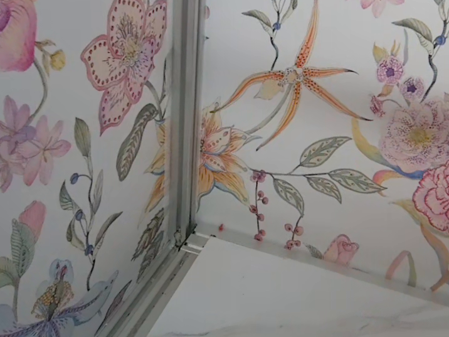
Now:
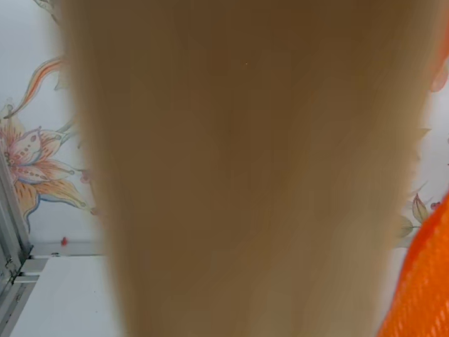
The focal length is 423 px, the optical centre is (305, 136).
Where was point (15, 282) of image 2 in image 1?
[180, 249]
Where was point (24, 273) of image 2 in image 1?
[188, 244]
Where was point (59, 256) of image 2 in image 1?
[217, 238]
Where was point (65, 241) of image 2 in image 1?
[222, 228]
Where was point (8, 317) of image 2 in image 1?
[174, 275]
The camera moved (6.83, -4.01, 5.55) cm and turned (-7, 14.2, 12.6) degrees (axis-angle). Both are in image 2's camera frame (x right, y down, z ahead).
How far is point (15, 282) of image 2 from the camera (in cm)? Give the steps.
In image 1: (180, 249)
Lens distortion: small, but non-square pixels can throw off triangulation
Depth ≈ 58.0 cm
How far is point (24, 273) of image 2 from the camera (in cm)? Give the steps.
In image 1: (188, 244)
Lens distortion: small, but non-square pixels can throw off triangulation
Depth ≈ 59.9 cm
